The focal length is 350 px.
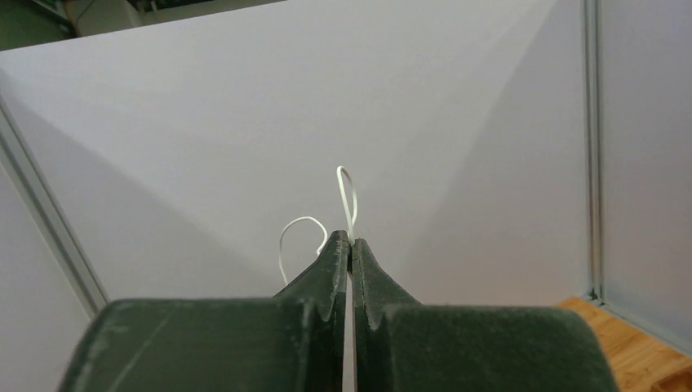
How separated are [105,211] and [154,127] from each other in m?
0.176

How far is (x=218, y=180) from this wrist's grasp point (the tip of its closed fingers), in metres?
0.582

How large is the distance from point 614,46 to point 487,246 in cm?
55.8

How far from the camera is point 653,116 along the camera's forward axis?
79.1 cm

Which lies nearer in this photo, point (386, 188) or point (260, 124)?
point (260, 124)

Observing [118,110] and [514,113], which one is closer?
[118,110]

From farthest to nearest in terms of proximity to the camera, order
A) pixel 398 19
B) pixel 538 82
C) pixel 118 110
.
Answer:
pixel 538 82
pixel 398 19
pixel 118 110

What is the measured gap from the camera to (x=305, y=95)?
2.229 ft

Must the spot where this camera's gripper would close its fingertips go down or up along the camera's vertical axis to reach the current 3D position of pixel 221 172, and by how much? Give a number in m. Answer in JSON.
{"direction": "up", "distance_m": 0.070}

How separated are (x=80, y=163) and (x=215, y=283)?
322mm

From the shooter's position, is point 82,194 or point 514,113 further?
point 514,113

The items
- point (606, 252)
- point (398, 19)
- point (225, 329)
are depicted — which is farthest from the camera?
point (606, 252)

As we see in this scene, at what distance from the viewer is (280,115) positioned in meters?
0.674

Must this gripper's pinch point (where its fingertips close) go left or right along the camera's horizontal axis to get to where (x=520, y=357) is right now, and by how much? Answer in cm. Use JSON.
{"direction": "right", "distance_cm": 1.6}

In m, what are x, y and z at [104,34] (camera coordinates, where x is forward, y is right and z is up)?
(0.556, -0.397, 0.263)

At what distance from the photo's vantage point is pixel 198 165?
652 mm

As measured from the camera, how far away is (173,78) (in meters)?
0.603

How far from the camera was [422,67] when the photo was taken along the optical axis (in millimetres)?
737

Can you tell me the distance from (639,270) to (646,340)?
18.0 cm

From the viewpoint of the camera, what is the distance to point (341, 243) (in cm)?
13.1

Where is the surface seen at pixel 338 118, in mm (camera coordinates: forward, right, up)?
(710, -28, 164)

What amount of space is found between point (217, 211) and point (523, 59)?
75.3 centimetres

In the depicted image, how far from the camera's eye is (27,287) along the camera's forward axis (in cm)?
61.2

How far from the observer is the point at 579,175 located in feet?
3.123

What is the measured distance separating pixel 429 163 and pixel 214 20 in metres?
0.511

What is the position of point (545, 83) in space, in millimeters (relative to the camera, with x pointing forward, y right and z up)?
(843, 467, 280)

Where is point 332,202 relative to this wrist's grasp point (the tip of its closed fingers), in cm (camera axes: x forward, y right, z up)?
(60.3, -4.1, 1.2)
